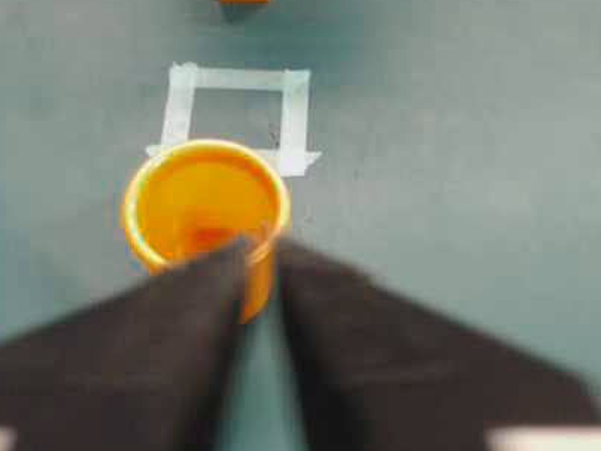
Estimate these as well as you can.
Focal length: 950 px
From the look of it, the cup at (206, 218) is 37.8 cm from the camera.
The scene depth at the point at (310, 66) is 44.0 cm.
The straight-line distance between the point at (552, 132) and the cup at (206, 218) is 15.8 cm.
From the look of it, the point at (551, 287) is 37.8 cm from the camera.
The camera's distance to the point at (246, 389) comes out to 35.2 cm.
